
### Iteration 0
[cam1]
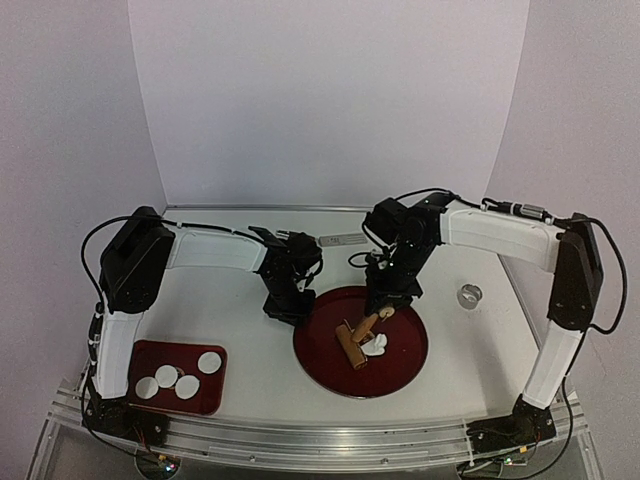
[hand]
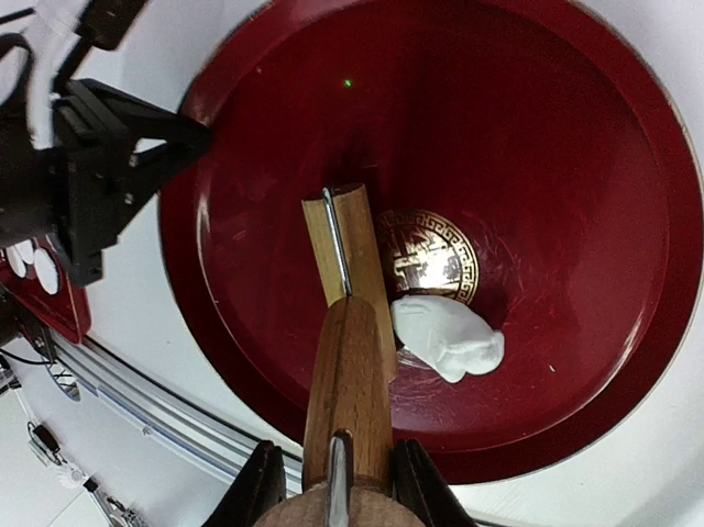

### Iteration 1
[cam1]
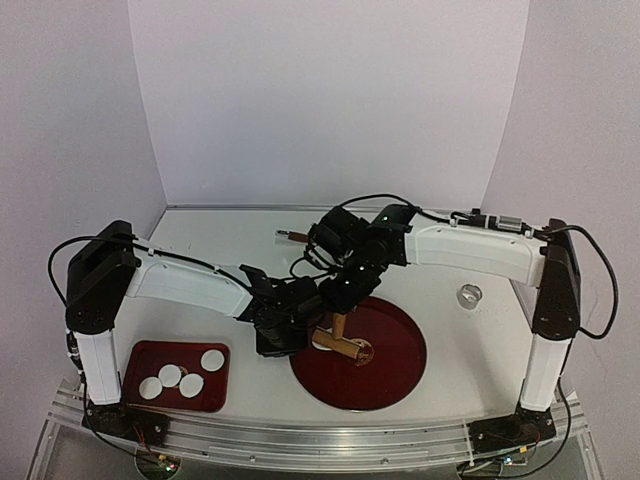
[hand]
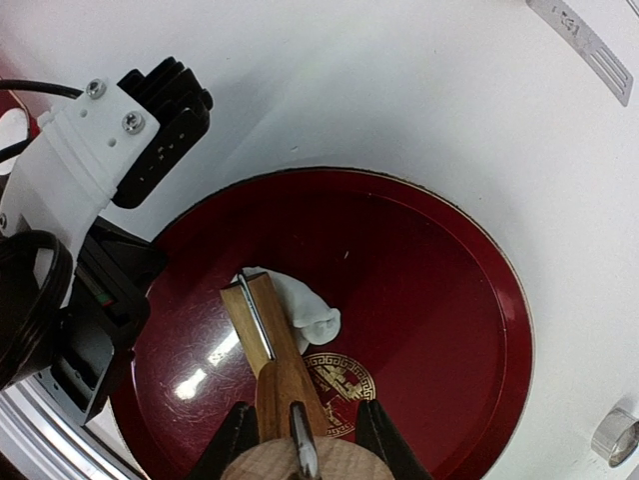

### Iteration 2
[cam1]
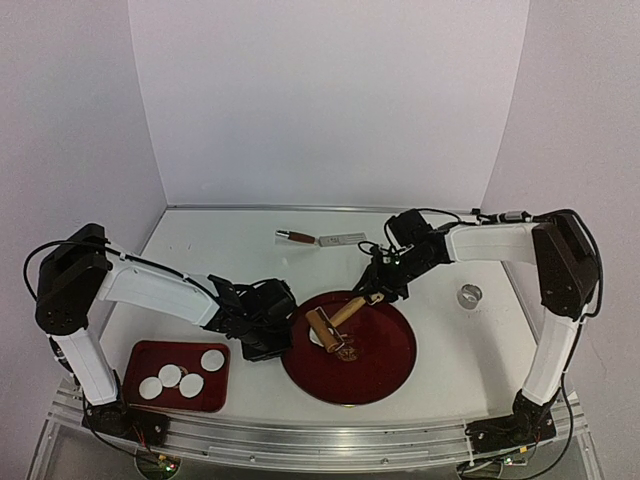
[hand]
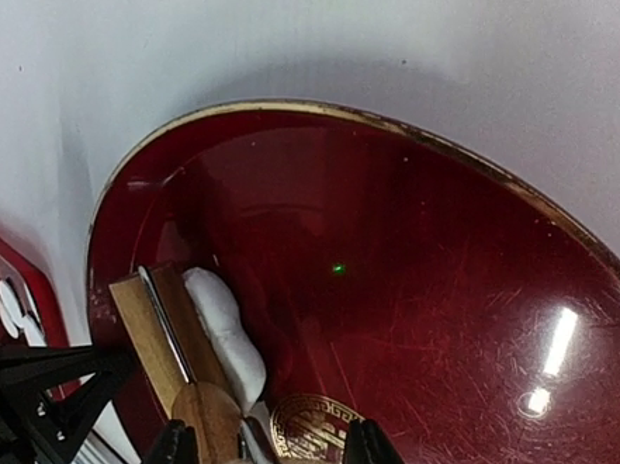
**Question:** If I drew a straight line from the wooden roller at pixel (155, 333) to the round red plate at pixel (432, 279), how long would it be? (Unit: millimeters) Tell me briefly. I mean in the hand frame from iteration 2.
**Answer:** 103 mm or so.

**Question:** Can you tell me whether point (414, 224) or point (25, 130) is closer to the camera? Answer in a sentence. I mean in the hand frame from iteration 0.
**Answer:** Point (25, 130) sits closer.

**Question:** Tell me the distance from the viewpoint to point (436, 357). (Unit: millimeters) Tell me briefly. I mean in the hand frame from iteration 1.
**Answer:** Estimated at 218 mm.

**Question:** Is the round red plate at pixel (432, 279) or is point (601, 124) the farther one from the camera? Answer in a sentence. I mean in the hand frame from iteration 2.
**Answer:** The round red plate at pixel (432, 279) is deeper.

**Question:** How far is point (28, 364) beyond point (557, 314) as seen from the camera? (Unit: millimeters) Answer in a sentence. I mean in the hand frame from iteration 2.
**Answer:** Depth difference is 116 mm.

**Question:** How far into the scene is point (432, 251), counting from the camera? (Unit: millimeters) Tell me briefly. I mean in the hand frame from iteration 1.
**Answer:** Estimated at 213 mm.

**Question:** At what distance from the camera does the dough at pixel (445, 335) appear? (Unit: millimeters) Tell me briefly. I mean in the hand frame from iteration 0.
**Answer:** Estimated at 182 mm.

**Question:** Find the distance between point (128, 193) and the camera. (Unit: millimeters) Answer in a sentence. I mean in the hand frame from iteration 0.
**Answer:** The depth is 168 mm.

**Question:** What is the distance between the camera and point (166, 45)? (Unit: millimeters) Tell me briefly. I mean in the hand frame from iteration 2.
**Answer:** Depth: 176 mm.

